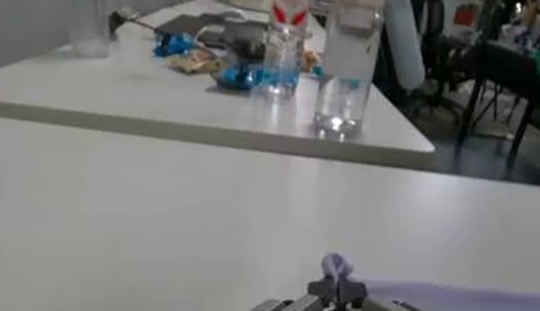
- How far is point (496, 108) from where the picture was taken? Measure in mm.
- 3943 mm
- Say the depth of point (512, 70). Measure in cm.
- 243.4 cm
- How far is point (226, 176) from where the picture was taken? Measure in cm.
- 39.3 cm
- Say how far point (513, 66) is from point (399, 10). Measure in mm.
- 989 mm
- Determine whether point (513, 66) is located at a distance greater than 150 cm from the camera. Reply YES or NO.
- YES
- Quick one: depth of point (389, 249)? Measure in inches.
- 12.3 in
